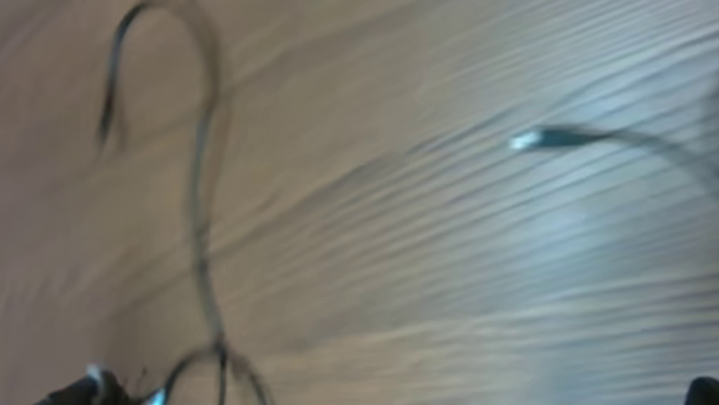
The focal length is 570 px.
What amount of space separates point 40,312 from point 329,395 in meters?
0.351

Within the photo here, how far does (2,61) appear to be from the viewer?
0.612m

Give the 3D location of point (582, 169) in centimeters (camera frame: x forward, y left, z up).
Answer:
(33.0, -13.5, 2.0)

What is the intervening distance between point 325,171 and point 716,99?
0.849 feet

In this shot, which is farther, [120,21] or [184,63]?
[120,21]

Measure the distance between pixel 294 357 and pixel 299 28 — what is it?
0.827 feet

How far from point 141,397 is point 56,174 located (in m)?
0.232

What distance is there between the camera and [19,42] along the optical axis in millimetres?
596

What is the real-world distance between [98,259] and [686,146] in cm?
50.9

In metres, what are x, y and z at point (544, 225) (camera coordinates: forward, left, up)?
(0.344, -0.116, -0.014)

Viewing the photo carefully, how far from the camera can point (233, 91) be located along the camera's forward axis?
0.461 meters

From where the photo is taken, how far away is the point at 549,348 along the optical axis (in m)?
0.347

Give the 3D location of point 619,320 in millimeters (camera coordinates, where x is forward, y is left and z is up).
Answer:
(325, -156, -71)

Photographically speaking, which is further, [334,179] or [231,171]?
[231,171]

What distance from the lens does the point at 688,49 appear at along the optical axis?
296 mm

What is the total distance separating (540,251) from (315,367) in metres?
0.200

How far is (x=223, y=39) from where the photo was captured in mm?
463

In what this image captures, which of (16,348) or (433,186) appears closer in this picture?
(433,186)

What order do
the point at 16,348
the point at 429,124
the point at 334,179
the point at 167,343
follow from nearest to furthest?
the point at 429,124, the point at 334,179, the point at 167,343, the point at 16,348

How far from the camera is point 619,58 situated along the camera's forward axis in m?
0.314

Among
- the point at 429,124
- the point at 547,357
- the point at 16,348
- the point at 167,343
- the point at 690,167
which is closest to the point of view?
the point at 690,167

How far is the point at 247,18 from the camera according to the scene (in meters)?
0.449

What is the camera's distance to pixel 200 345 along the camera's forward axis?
49.8 centimetres
